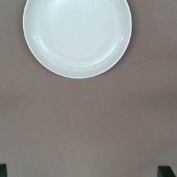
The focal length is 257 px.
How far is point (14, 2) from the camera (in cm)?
47.5
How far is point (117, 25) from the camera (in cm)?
47.7
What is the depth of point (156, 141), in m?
0.57
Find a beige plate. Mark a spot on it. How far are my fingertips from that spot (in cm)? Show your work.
Where the fingertips would meet: pixel (84, 171), depth ≈ 16.4 cm
Beige plate: pixel (78, 22), depth ≈ 48.2 cm
Ahead = object depth - fingertip depth = 48.2 - 16.4 = 31.8 cm
Right of the fingertips ≈ -3.3 cm
Down from the fingertips ≈ -16.4 cm
Distance = √(ahead² + right² + down²) = √(31.8² + (-3.3)² + (-16.4)²) = 35.9 cm
